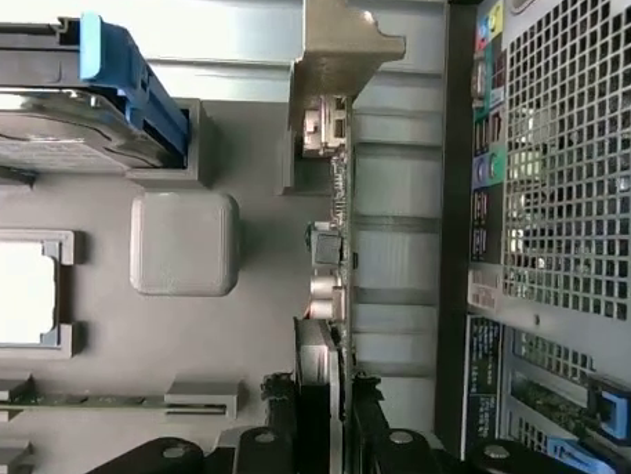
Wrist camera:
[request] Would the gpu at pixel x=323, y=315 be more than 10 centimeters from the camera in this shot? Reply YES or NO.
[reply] YES
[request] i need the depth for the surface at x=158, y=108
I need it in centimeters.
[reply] 18.6 centimeters or so.
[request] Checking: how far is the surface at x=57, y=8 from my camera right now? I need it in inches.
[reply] Roughly 11.3 inches from the viewpoint.
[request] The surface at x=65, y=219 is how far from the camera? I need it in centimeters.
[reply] Close to 27.6 centimeters.
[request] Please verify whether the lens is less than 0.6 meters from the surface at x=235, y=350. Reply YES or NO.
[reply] YES
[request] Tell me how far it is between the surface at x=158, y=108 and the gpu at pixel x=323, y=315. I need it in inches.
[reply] Roughly 3.6 inches.
